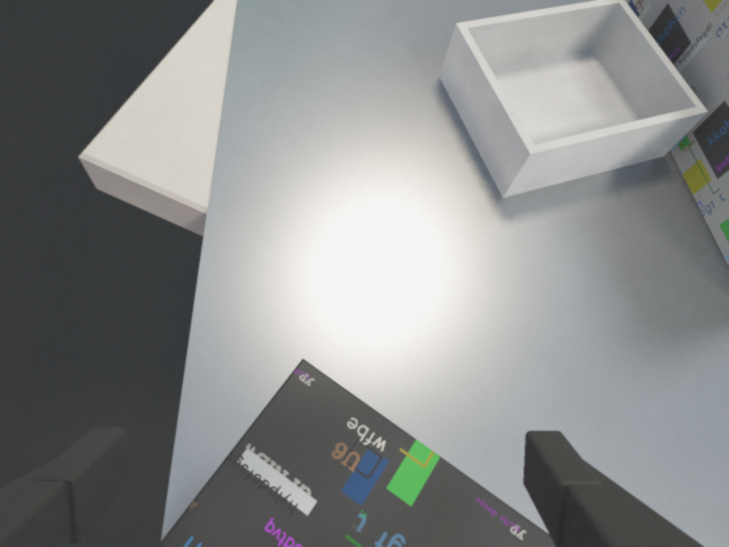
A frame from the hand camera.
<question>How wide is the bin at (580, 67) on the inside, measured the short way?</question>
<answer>71 mm</answer>
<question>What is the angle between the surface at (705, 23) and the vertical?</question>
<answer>0 deg</answer>
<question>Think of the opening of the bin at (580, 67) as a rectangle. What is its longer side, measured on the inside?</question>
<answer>88 mm</answer>
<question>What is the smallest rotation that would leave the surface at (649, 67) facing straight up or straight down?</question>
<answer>90 deg</answer>
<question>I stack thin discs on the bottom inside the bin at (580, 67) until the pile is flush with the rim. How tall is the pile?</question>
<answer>30 mm</answer>
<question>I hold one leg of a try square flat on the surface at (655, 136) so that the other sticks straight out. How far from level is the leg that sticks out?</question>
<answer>0 deg</answer>
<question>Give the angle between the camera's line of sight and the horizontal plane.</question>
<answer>64 deg</answer>
